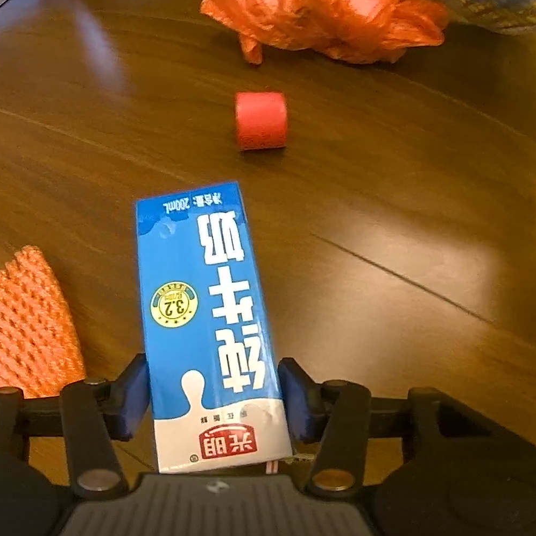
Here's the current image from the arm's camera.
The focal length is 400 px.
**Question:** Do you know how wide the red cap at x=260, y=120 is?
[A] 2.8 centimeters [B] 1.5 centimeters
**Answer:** [A] 2.8 centimeters

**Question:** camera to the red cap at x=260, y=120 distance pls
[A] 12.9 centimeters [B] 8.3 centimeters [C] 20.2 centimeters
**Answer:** [C] 20.2 centimeters

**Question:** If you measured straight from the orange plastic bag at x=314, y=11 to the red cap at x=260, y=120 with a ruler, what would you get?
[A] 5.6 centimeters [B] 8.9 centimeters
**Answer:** [B] 8.9 centimeters

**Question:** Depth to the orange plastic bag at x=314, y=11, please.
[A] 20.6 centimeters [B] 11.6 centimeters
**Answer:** [A] 20.6 centimeters

